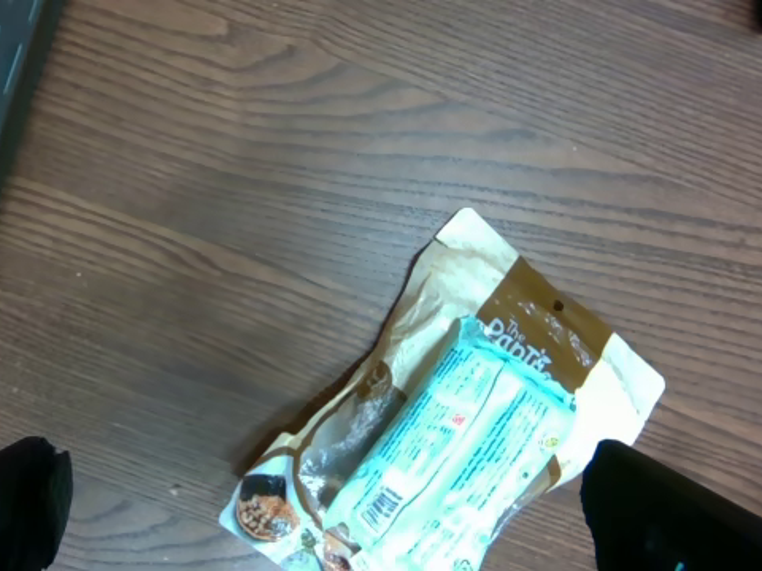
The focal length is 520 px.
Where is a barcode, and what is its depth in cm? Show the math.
Location: (381, 508)
Opposite edges: (370, 525), (395, 492)
Size in the image = sqrt((395 - 370)^2 + (525 - 492)^2) = 41 px
Real size: about 2.2 cm
Distance from the camera = focal length * real size / size in the image = 520 * 2.2 / 41 = 27.9 cm
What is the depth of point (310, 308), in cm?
30.0
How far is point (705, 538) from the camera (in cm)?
6.6
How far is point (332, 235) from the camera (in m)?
0.30
